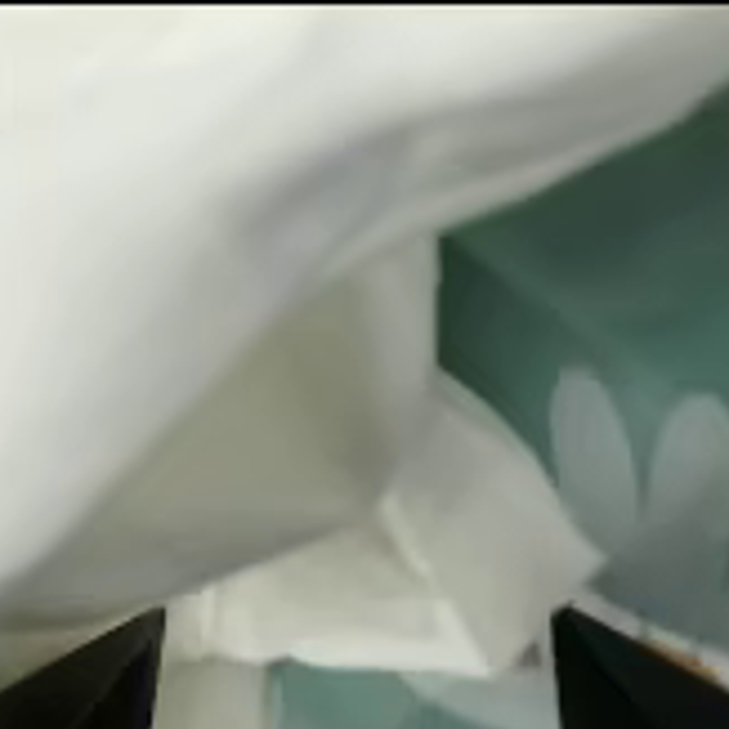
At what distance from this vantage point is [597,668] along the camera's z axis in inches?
6.63

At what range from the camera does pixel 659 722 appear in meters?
0.144

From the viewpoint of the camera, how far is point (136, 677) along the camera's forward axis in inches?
6.71

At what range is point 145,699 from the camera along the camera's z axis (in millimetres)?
178

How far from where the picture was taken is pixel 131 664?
168mm

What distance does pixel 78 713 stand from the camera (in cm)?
14.4

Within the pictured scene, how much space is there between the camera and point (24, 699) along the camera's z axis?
144 millimetres
